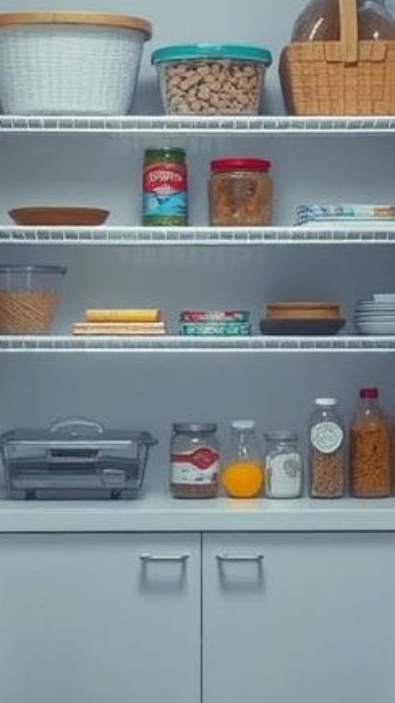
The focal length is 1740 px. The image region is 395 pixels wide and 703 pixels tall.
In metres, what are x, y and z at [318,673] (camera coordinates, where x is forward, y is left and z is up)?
(3.90, -0.27, -0.72)

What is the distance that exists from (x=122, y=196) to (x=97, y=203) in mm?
63

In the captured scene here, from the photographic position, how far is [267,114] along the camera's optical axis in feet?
14.6

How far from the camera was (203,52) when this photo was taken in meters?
4.11

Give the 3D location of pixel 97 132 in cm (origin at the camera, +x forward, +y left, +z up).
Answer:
(413, 24, 52)

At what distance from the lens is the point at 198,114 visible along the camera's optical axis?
4.13 metres

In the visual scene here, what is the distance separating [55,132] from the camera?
166 inches

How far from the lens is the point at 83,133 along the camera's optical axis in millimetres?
4318

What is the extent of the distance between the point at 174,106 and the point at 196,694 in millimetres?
1374

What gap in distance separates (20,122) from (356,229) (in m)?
0.83

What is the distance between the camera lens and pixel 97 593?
3.89 meters

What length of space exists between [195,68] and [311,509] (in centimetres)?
108

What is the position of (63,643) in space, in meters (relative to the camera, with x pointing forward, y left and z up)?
(3.89, 0.30, -0.65)

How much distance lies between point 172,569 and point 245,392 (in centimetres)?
65

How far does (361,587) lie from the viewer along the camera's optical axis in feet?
12.8

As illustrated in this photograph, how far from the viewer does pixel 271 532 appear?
12.8 feet

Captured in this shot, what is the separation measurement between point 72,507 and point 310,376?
2.60 ft

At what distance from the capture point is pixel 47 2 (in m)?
4.39
